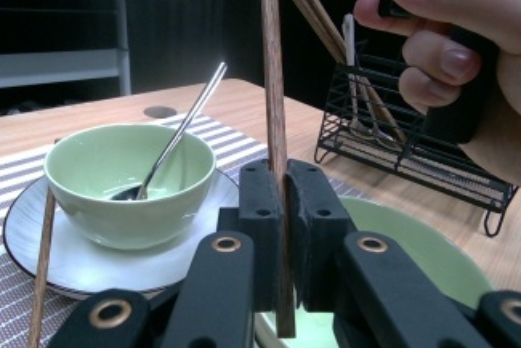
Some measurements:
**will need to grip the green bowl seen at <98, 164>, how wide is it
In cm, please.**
10.1cm.

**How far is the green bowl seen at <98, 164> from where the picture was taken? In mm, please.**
293mm.

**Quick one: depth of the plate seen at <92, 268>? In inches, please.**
9.7in.

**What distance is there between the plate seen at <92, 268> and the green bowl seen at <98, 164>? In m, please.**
0.089m.

